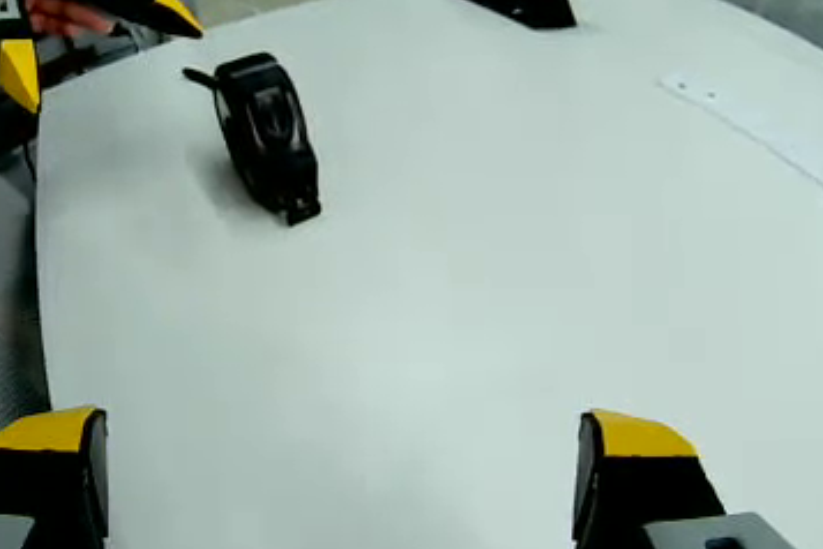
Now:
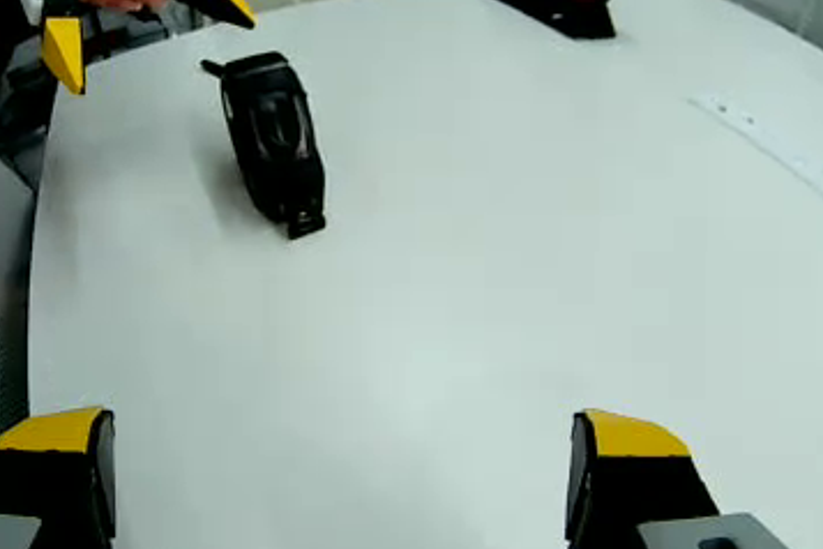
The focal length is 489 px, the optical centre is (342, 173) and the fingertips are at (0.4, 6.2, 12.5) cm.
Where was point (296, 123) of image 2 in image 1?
[290, 117]
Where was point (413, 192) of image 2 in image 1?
[400, 179]
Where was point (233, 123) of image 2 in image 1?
[228, 121]
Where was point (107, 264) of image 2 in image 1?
[106, 266]
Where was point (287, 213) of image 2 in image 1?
[284, 201]
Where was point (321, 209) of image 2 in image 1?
[316, 196]
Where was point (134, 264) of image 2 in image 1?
[140, 261]
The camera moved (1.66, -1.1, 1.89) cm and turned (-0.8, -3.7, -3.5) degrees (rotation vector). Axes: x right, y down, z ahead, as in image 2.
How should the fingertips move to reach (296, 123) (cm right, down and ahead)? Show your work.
Match in image 1: (290, 117)
Lens distortion: small
Corrected for the turn = (290, 117) rotated by (0.8, 3.7, 3.5) degrees = (325, 108)
Parallax in x = 325 - 296 = 29 px
Pixels from centre = 325 - 342 = -17 px
Depth = (focal length * move right - pixels from centre * move ahead) / parallax = (489 * 1.66 - (-17) * 1.89) / 29 = (811.74 - (-32.13)) / 29 = 843.87 / 29 = 29.1 cm
Right of the camera = (x - centre x) * depth / focal length = (296 - 342) * 29.1 / 489 = -2.7 cm
Down from the camera = (y - centre y) * depth / focal length = (123 - 173) * 29.1 / 489 = -3.0 cm
Offset = (right, down, depth) - fingertips = (-2.7, -3.0, 29.1) - (0.4, 6.2, 12.5) = (-3.1, -9.2, 16.6) cm
Is that point where the fingertips would close? no
